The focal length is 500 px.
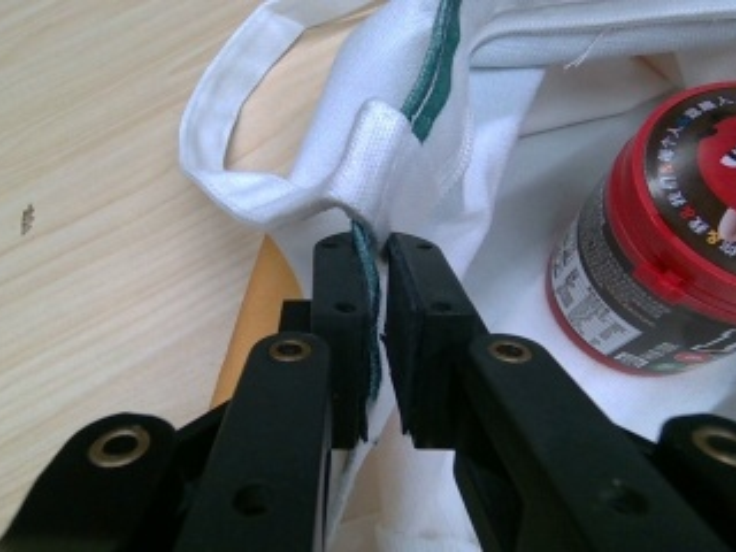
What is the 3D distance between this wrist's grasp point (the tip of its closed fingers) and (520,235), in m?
0.11

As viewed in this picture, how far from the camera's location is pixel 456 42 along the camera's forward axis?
11.6 cm

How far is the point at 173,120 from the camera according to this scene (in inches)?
9.49

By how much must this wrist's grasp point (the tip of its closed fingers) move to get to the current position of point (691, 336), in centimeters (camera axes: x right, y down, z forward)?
(8.4, 0.9, 2.5)

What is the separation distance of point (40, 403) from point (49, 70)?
183 mm

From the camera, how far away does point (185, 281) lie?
205mm

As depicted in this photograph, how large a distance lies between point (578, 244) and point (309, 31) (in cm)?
18.3

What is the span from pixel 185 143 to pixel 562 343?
0.18 m

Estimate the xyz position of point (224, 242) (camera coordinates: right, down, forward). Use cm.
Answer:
(-6.2, -1.4, 21.2)

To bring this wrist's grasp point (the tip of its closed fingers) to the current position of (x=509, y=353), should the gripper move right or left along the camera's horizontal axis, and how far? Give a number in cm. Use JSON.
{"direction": "right", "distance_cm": 1.8}

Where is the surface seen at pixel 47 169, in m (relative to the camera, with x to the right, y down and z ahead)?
(-0.156, -0.052, 0.232)

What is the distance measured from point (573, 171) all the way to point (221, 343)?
16.3cm

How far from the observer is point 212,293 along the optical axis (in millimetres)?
202

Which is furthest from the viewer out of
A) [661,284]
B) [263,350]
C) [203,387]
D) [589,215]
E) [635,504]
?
[203,387]

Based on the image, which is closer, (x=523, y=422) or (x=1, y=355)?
(x=523, y=422)

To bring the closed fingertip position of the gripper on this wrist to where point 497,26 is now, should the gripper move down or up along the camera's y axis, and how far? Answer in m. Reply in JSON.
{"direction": "up", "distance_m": 0.076}

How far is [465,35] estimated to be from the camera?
0.12 metres

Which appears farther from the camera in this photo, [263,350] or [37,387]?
[37,387]

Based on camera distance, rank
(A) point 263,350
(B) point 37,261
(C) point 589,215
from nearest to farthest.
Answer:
(A) point 263,350
(C) point 589,215
(B) point 37,261

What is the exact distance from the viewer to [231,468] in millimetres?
53

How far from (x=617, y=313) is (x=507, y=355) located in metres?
0.09

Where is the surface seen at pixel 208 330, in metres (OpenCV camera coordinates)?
(-0.064, 0.022, 0.196)

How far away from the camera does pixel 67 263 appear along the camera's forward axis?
8.30 inches

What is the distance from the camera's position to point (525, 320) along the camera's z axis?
0.624ft

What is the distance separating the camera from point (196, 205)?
8.67 inches
